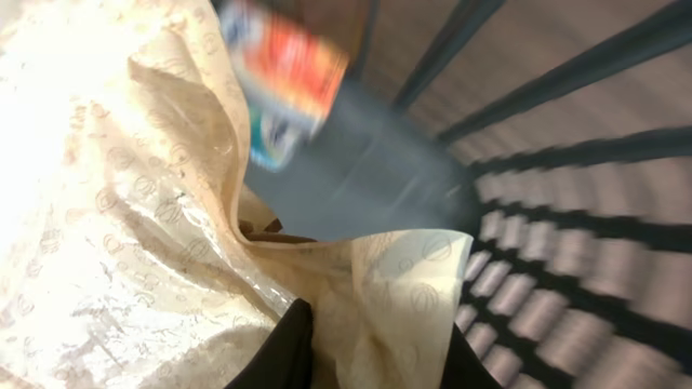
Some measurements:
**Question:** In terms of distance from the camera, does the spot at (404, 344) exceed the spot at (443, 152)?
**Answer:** no

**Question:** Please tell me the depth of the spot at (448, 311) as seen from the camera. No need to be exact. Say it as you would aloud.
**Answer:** six centimetres

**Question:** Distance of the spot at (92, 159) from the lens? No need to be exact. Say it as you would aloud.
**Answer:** thirteen centimetres

